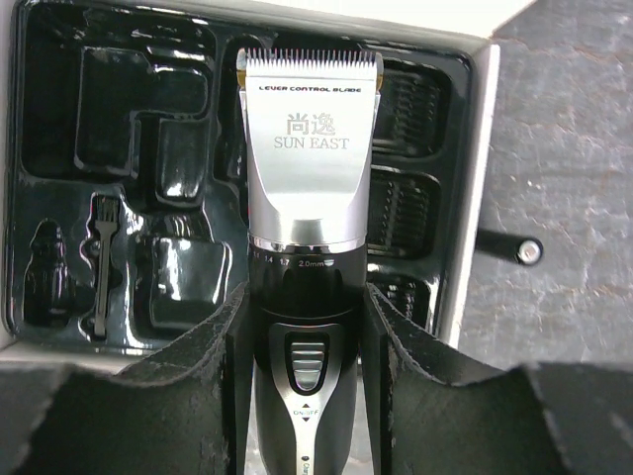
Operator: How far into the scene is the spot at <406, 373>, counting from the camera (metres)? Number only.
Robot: 0.069
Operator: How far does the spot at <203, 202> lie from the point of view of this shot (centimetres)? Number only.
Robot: 22.2
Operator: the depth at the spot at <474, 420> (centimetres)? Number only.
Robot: 4.6
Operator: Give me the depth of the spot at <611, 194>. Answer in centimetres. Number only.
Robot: 28.9
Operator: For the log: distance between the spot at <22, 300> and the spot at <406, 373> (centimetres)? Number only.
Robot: 23.7
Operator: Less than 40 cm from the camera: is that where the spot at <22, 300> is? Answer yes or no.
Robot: yes
